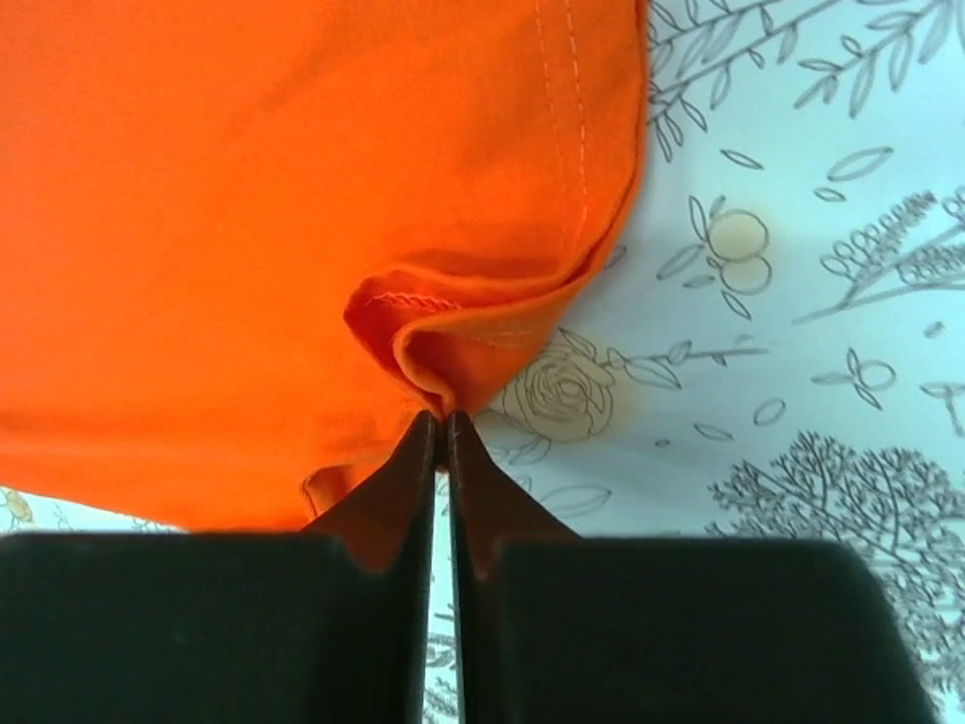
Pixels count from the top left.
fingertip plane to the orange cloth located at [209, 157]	0.056 metres
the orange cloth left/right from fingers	0.059 metres to the left
